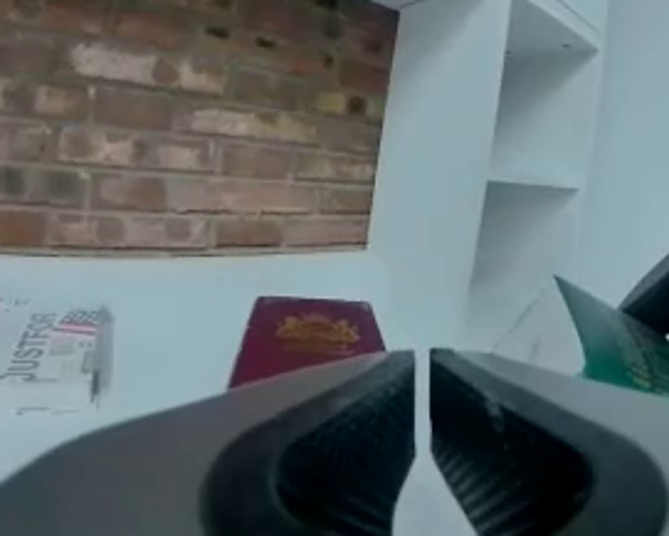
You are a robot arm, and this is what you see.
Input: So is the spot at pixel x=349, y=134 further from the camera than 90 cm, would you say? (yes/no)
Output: no
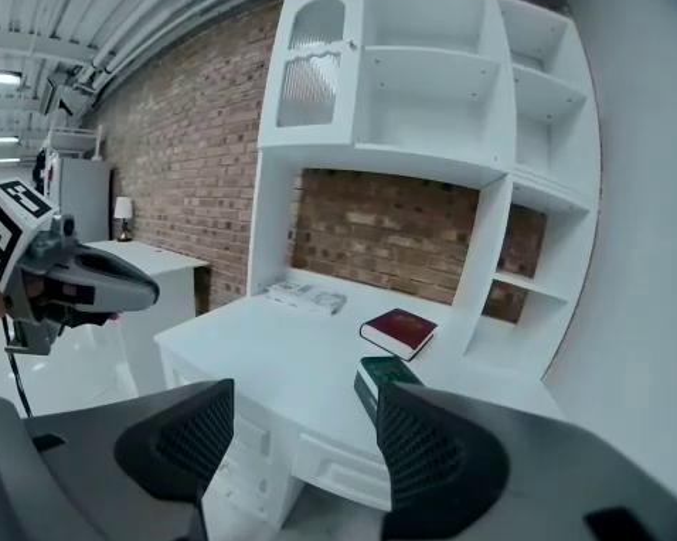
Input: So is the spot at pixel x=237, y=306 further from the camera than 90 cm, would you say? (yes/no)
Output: no
